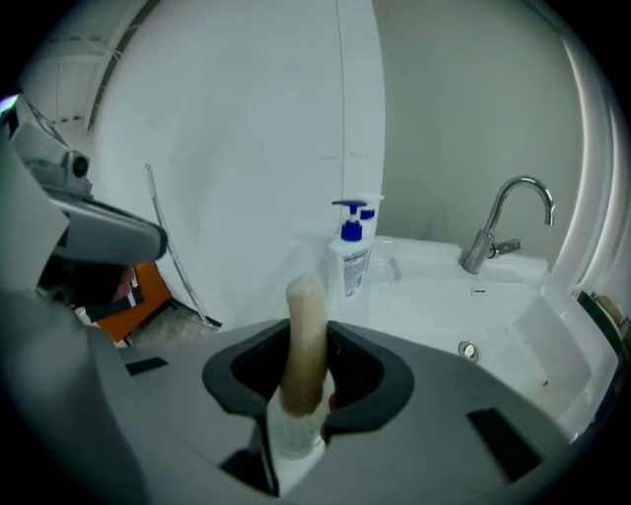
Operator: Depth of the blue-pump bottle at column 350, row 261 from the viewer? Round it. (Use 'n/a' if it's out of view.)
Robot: Maybe 21 centimeters.
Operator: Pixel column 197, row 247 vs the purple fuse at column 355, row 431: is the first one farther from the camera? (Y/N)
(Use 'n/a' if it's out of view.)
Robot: n/a
